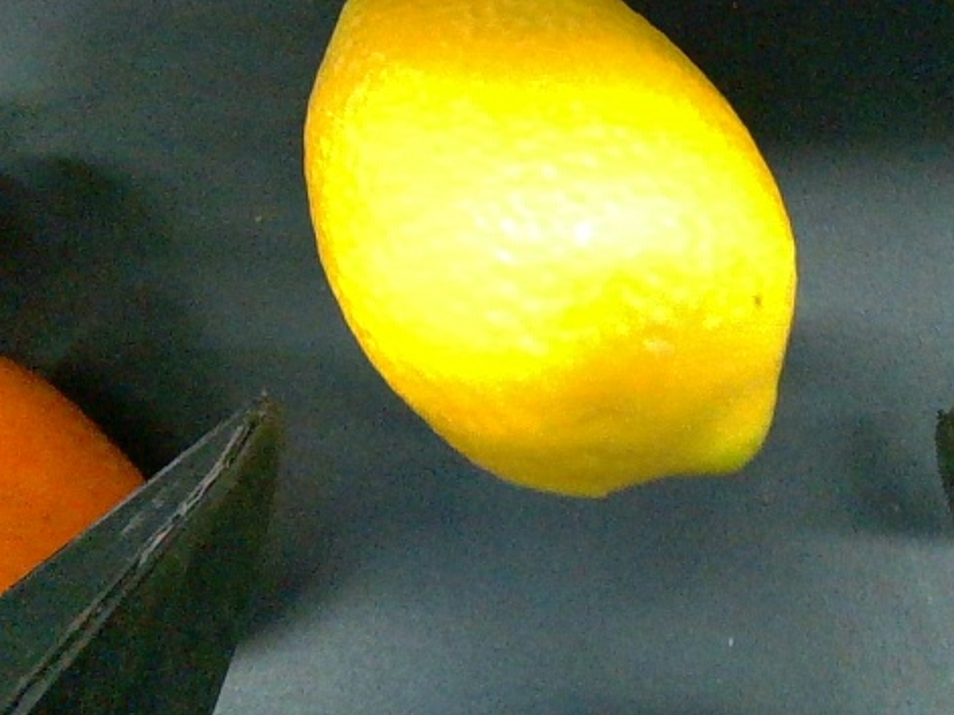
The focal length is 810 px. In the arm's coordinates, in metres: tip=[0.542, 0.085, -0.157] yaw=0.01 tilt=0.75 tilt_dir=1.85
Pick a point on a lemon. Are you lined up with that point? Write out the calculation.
Lemon: pixel (547, 221)
Going straight down, the gripper lands at: (600, 431)
Offset right in the image ~ -0.004 m
Offset up in the image ~ 0.023 m
Image right, in the arm's axes = (cos(yaw), sin(yaw)) = (cos(0.01), sin(0.01)) = (1.000, 0.010)
Image up, in the arm's axes = (-sin(yaw), cos(yaw)) = (-0.010, 1.000)
Move = offset right * image right + offset up * image up = -0.004 * (1.000, 0.010) + 0.023 * (-0.010, 1.000) = (-0.004, 0.023) m
Target = tip + move = (0.542, 0.085) + (-0.004, 0.023) = (0.538, 0.108) m
Length of the move = sqrt((-0.004)**2 + 0.023**2) = 0.023 m
Lined up (within 0.02 m)? 0.023 >= 0.02, so no
